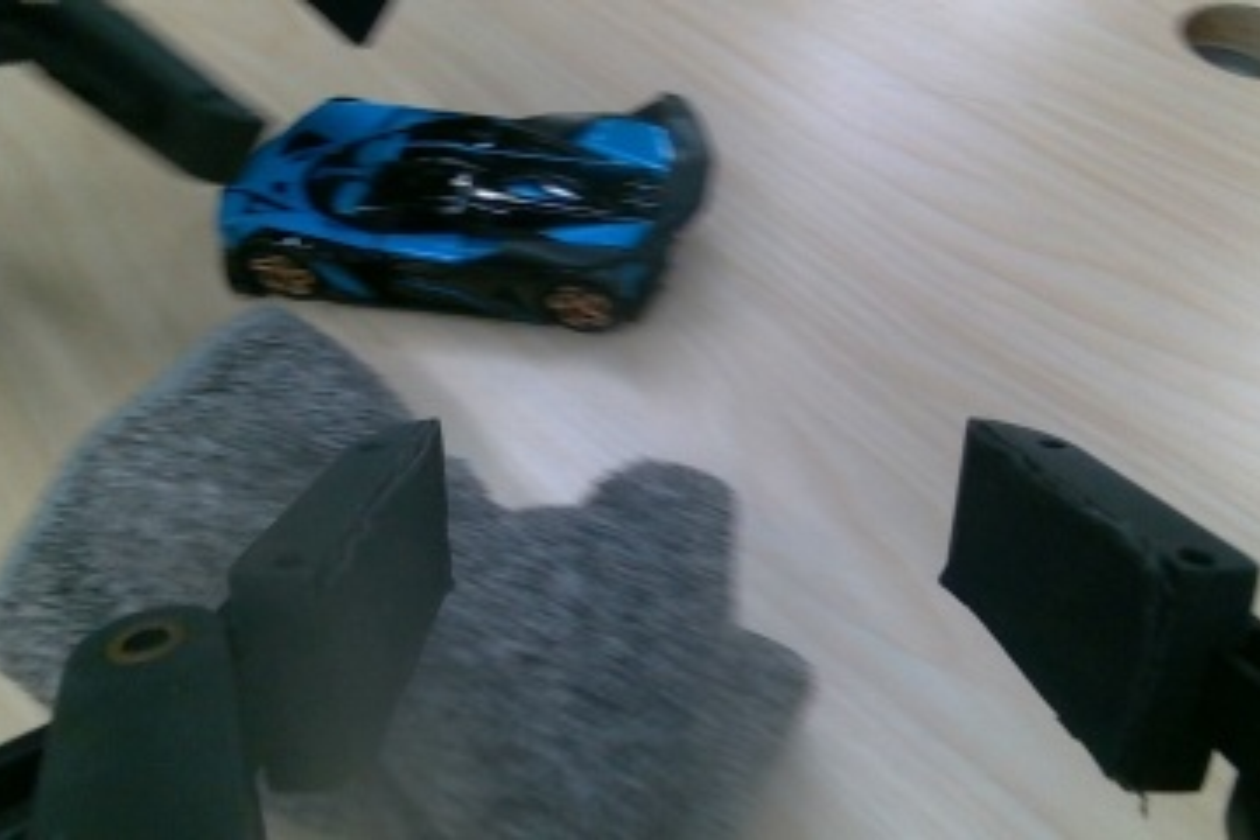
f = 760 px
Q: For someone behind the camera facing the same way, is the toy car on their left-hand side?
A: Yes.
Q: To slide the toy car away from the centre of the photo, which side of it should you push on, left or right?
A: Right.
